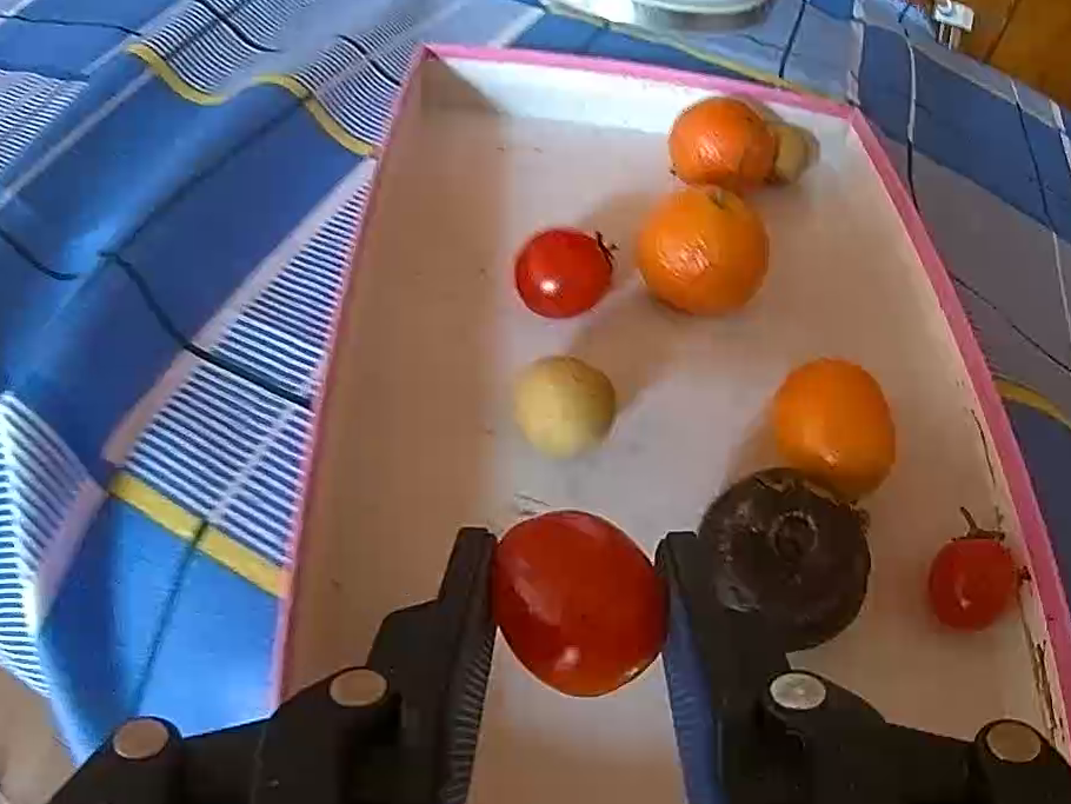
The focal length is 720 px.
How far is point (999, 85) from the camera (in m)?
0.431
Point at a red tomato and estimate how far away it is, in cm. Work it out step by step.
Location: (576, 596)
Edge pixels: (503, 637), (650, 564)
Size in the image = √((650 − 503)² + (637 − 564)²) = 164 px
True size ≈ 2.5 cm
Depth = focal length × true size ÷ size in the image = 720 × 2.5 ÷ 164 = 11.0 cm
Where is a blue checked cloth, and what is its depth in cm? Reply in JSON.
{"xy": [33, 186], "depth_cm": 20.7}
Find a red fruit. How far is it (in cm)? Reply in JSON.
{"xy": [975, 573], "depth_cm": 16.3}
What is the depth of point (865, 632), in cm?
17.0
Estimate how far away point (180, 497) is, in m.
0.165
